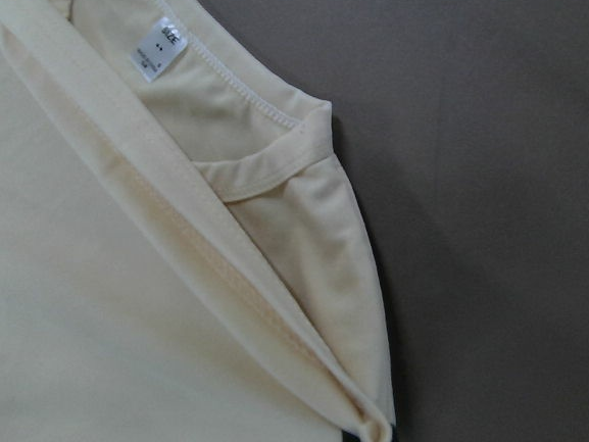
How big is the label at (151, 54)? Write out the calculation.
True size: about 2.6 cm
Opposite edges: (138, 69), (176, 28)
Size in pixels = sqrt((176 - 138)^2 + (69 - 28)^2) = 56 px
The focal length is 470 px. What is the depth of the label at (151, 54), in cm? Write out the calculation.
Depth = focal length * true size / size in pixels = 470 * 2.6 / 56 = 21.8 cm
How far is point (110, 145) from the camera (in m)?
0.217
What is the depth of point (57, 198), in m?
0.231
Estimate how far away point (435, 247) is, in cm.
17.9
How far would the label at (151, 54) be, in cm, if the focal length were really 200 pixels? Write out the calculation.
Depth = focal length * true size / size in pixels = 200 * 2.6 / 56 = 9.3 cm
